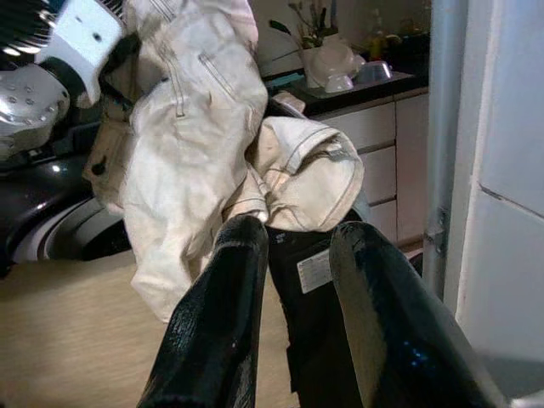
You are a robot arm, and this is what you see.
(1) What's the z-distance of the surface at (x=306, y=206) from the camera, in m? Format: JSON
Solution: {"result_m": 0.332}
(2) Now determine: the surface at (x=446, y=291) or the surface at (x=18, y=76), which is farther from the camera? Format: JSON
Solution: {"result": "surface at (x=446, y=291)"}
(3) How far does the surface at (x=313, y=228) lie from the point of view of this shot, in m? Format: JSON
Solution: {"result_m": 0.339}
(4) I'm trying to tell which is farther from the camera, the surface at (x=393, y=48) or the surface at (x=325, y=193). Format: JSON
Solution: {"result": "surface at (x=393, y=48)"}
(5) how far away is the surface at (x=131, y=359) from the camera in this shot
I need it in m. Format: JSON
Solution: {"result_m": 0.376}
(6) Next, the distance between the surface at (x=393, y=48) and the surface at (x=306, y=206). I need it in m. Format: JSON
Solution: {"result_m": 0.896}
